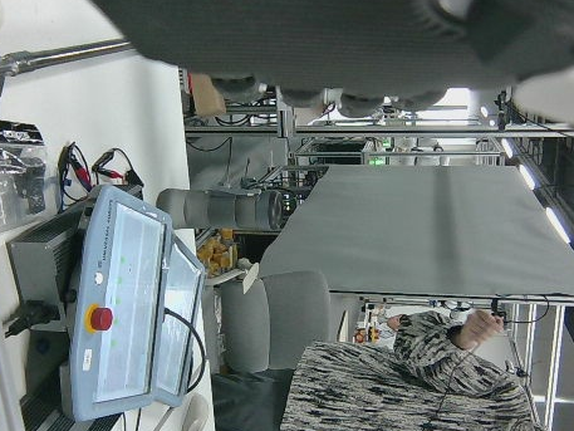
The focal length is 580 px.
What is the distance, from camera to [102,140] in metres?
0.898

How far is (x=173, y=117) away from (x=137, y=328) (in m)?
0.448

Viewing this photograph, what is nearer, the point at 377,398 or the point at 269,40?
the point at 269,40

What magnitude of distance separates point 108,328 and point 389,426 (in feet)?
3.109

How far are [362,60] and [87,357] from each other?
0.702m

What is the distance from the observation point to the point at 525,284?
2.200 metres

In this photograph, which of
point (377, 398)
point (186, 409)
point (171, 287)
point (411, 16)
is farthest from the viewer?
point (377, 398)

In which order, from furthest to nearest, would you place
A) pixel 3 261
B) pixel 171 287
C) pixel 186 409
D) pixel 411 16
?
pixel 186 409, pixel 171 287, pixel 3 261, pixel 411 16

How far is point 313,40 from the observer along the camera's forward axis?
9.1 centimetres

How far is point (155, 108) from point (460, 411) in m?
1.041

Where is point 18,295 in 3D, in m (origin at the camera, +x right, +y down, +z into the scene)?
(-0.324, 0.097, 0.709)

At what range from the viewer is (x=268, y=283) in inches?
80.87

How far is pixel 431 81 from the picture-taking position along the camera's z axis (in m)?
0.100

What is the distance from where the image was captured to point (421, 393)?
1483 mm

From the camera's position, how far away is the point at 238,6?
0.282ft

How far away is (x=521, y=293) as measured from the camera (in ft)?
6.934

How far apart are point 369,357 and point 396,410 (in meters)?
0.171

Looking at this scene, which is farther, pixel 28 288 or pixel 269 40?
pixel 28 288

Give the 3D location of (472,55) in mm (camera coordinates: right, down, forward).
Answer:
(29, -25, 90)

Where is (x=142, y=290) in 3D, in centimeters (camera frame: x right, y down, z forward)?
(-20.7, 10.8, 83.7)

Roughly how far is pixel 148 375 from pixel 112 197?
28.0 cm

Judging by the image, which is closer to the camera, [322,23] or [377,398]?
[322,23]

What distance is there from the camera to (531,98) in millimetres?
102
